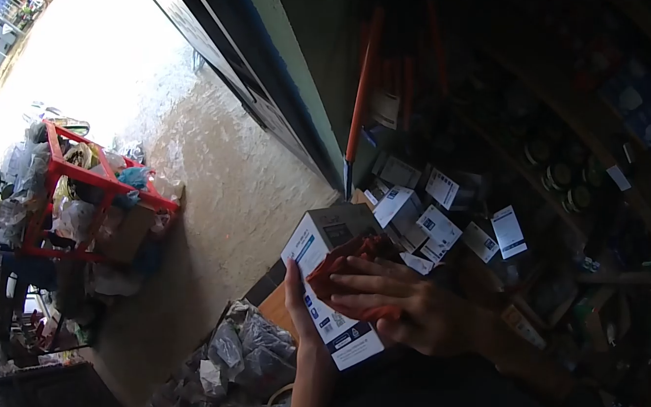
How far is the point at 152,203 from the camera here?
1.422 m

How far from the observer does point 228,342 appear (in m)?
1.182

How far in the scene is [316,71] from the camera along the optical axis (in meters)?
0.495

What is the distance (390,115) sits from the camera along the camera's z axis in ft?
1.950

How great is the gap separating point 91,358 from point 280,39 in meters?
2.517

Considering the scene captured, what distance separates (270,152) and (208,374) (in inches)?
46.10

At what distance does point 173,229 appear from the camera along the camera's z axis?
155.6cm

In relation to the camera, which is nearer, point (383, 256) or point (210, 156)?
point (383, 256)

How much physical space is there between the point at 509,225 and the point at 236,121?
5.008 feet

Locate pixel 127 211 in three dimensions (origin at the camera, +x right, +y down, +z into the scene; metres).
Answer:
(-0.972, 0.021, 1.244)

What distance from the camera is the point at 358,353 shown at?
1.014 feet

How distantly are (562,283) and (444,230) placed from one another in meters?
0.607

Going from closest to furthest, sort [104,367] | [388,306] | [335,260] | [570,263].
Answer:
[388,306], [335,260], [570,263], [104,367]

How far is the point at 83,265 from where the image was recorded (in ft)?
4.375

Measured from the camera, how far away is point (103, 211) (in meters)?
1.130

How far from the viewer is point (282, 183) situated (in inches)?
62.13

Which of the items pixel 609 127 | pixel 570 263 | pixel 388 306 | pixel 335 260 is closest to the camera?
pixel 388 306

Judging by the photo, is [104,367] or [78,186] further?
[104,367]

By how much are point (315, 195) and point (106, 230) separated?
1201 millimetres

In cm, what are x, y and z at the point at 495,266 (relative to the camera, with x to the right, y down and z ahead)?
(68.3, 24.5, 105.1)

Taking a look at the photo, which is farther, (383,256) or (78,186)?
(78,186)

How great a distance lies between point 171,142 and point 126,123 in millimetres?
588

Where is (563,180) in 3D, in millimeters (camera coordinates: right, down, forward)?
(725, -85, 710)
